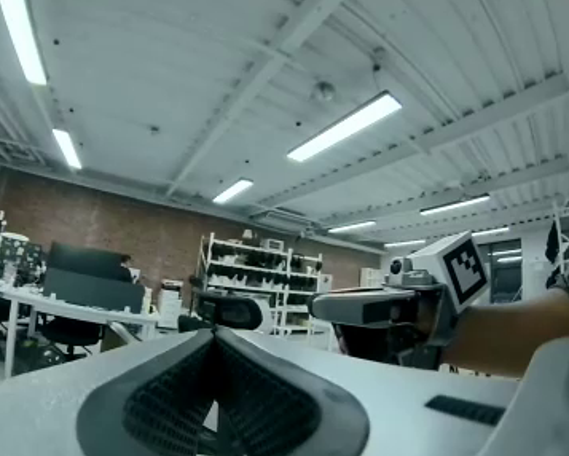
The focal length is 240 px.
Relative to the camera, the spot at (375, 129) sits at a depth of 275 cm.
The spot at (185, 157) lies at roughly 349 cm from the camera.
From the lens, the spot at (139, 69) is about 169 cm away.
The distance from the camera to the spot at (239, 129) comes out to 280 cm.
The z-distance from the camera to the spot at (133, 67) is 165 cm.
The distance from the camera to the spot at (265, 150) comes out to 330 cm.
